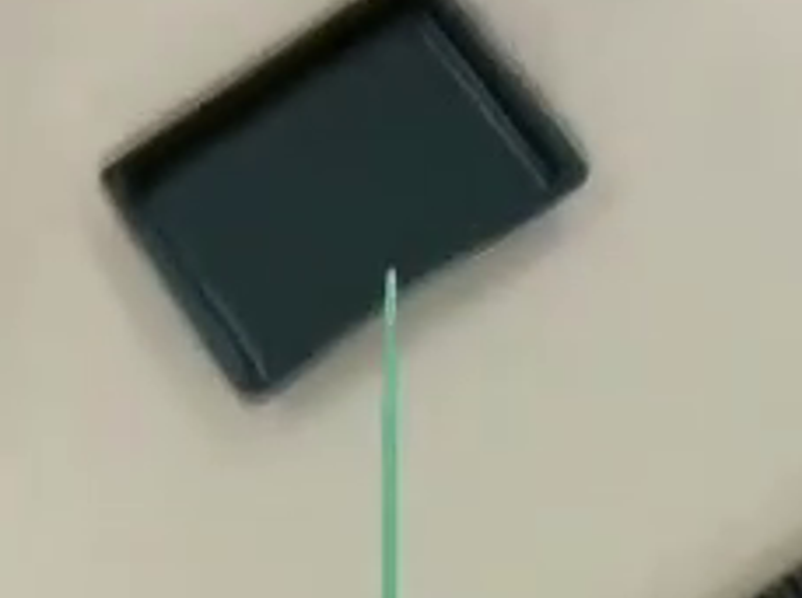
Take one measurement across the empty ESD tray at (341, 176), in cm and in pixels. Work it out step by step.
Real size ≈ 12.8 cm
Edges: (267, 63), (413, 281)
Size in pixels = √((413 - 267)² + (281 - 63)²) = 262 px
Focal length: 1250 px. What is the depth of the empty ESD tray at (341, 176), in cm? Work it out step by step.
Depth = focal length · real size / size in pixels = 1250 · 12.8 / 262 = 61.1 cm
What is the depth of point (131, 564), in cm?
58.8
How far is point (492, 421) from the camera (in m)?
0.578
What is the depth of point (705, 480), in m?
0.566
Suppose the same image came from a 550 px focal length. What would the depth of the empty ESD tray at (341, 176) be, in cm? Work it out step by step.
Depth = focal length · real size / size in pixels = 550 · 12.8 / 262 = 26.9 cm
